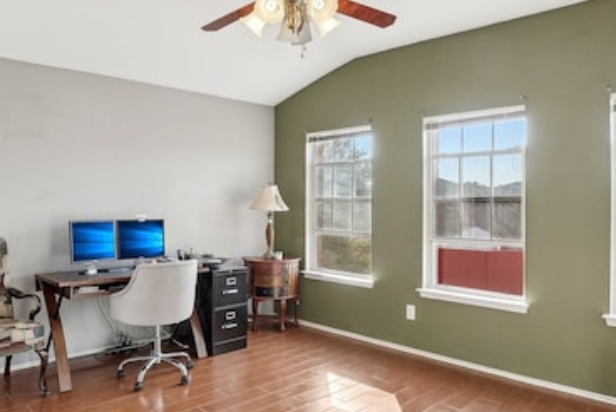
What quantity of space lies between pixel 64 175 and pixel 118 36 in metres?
1.25

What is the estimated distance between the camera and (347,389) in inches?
143

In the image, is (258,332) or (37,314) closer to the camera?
(37,314)

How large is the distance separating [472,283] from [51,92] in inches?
150

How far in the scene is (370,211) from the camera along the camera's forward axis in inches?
191

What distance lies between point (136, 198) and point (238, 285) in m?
1.24

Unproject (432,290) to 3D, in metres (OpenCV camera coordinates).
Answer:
(1.06, 0.71, 4.28)

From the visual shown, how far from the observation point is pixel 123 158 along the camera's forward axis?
4.51 metres

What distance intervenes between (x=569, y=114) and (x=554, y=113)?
0.10 meters

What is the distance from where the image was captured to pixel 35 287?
3.96 meters

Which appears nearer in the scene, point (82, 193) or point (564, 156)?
point (564, 156)

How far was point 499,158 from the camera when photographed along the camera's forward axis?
3939 millimetres

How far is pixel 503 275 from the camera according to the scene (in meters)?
3.96

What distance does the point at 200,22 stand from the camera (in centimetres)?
378

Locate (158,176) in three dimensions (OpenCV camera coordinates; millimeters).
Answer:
(-1439, -285, 4763)

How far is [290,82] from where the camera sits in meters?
5.22

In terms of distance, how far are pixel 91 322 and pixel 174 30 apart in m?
2.56

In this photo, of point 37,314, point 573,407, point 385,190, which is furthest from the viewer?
point 385,190

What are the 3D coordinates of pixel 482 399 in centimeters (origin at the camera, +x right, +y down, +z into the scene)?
(119, 131, 347)

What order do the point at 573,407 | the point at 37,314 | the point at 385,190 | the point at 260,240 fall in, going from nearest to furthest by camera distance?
the point at 573,407 → the point at 37,314 → the point at 385,190 → the point at 260,240

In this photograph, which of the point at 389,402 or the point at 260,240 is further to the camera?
the point at 260,240

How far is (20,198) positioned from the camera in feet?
12.9

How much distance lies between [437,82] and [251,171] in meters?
2.29
